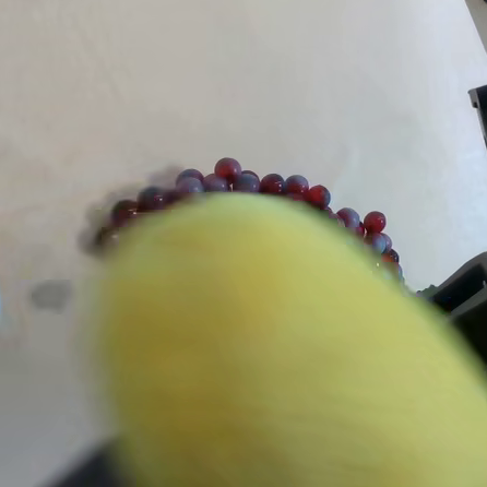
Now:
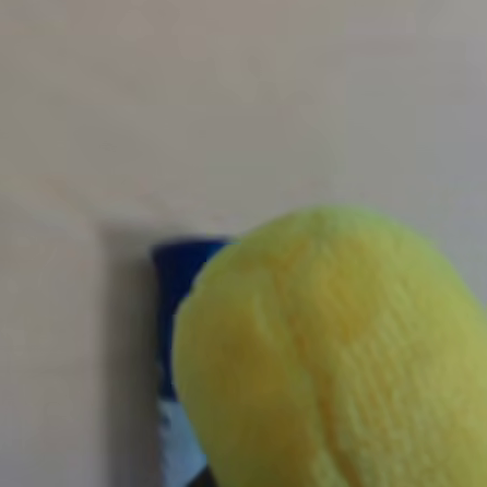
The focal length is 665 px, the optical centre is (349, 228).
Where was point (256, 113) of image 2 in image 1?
out of view
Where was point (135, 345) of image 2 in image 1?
out of view
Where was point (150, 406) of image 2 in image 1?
out of view
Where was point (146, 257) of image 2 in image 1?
out of view
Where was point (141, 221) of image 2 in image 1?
out of view
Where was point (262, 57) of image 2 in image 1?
out of view
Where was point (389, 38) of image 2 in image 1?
out of view
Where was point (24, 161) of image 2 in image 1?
out of view
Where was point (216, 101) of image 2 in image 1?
out of view
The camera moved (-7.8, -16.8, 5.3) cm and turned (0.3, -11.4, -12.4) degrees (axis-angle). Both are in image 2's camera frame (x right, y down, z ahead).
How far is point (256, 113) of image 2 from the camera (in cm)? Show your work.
Same point in image 1: out of view, so can't triangulate
Depth by eye ≈ 38.2 cm
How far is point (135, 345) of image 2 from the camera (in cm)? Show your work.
Same point in image 1: out of view, so can't triangulate
Depth by eye ≈ 31.7 cm
